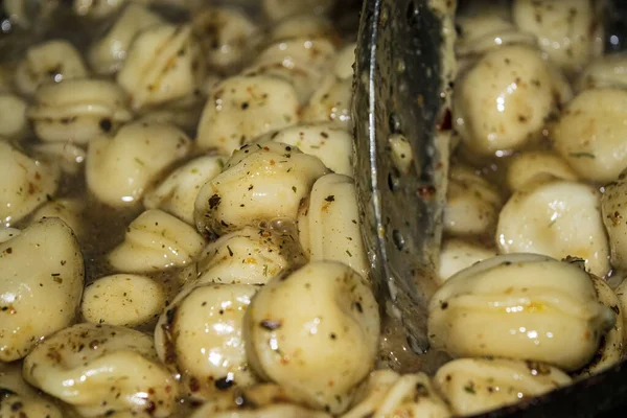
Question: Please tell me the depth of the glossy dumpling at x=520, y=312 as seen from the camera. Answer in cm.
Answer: About 23.5 centimetres

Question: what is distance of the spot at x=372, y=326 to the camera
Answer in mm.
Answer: About 243 millimetres

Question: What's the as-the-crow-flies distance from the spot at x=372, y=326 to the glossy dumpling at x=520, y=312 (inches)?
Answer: About 1.1 inches

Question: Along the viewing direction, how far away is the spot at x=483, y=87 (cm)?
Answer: About 30.3 centimetres

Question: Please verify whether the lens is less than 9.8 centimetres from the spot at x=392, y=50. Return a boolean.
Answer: False

